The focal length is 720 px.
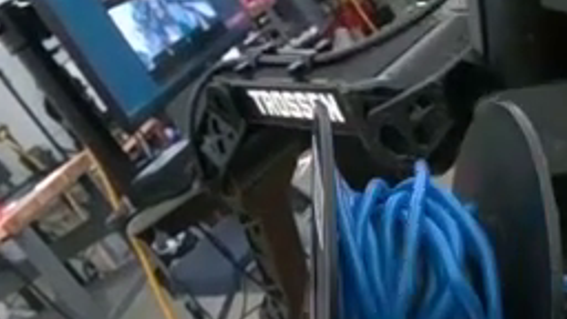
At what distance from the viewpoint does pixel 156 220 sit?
1187 mm

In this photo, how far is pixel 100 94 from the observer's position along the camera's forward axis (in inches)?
41.94

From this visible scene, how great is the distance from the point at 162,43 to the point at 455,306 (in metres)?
1.178

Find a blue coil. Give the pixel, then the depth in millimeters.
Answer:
(419, 278), 127 millimeters

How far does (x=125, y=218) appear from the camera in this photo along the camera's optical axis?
1.271 meters

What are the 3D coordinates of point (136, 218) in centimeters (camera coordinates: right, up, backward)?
(-25.2, -10.2, -122.0)

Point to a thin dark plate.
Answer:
(320,255)

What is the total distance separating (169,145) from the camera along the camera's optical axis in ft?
3.934

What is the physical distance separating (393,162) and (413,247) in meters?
0.213

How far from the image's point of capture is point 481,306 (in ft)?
0.412

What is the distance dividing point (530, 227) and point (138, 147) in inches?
44.38

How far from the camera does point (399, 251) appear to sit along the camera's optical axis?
127mm

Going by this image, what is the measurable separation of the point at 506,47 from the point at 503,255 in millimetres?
154

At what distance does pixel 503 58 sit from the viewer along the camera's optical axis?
0.272 meters

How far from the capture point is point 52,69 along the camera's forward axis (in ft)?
3.924

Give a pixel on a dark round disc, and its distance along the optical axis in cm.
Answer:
[530, 255], 12.5 cm

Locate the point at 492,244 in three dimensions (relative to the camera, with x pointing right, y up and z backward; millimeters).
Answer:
(39, -16, -135)
